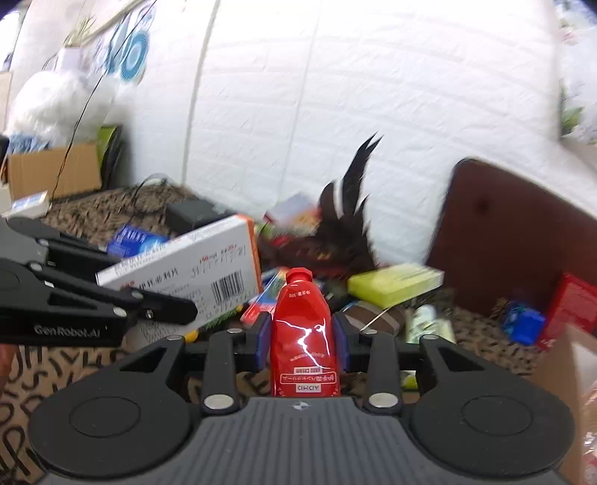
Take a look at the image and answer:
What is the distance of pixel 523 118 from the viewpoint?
30.9 centimetres

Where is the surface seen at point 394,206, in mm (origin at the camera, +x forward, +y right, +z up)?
(471, 163, 87)

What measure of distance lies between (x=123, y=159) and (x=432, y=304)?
3.548 feet

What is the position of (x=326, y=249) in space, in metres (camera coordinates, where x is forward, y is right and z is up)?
(0.363, 0.032, 0.007)

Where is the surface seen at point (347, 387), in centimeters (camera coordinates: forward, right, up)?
(24.0, 4.3, -12.4)

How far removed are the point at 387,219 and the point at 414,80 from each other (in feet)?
0.858

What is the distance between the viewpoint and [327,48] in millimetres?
432

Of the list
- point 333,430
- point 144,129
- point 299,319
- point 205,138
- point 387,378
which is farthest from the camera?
point 144,129

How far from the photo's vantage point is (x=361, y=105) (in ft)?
1.455

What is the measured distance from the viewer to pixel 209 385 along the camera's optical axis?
6.3cm

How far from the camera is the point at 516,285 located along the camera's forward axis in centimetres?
37.0

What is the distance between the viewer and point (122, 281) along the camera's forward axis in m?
0.133

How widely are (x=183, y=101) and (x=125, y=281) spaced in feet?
2.331

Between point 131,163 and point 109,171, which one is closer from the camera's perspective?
point 109,171

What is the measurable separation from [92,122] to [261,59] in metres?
0.685

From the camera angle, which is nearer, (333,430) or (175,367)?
(333,430)

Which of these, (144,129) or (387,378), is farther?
(144,129)

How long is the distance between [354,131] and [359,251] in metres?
0.248

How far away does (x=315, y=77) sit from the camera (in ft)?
1.522

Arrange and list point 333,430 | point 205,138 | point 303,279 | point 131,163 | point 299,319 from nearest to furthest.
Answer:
point 333,430
point 299,319
point 303,279
point 205,138
point 131,163

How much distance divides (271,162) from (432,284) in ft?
1.326

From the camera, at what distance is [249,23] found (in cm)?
48.2

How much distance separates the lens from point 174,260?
0.513ft
